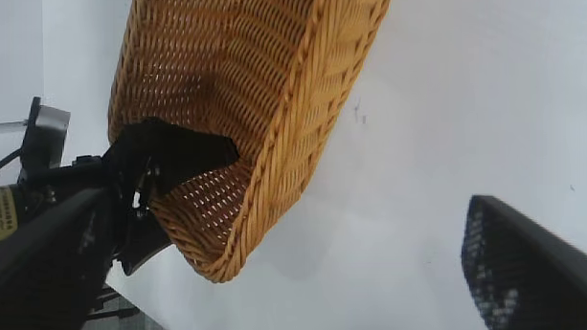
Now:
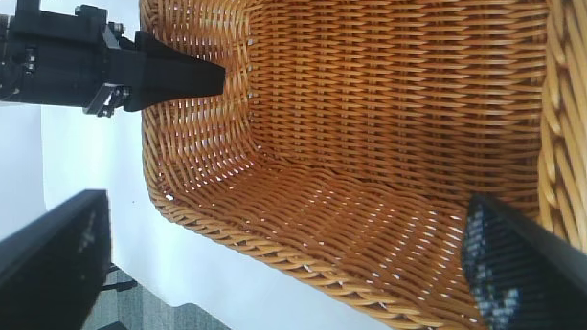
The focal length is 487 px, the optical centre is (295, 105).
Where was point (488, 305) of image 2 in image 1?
on the gripper
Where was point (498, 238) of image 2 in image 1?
on the gripper
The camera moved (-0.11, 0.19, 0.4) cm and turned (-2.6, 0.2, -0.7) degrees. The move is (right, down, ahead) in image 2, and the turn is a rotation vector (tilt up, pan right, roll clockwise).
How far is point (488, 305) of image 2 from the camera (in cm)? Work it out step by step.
In image 1: it moves with the camera, so can't triangulate
Depth by eye: about 11.0 cm
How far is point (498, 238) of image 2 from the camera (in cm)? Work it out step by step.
In image 1: it moves with the camera, so can't triangulate
Depth by eye: about 10.6 cm
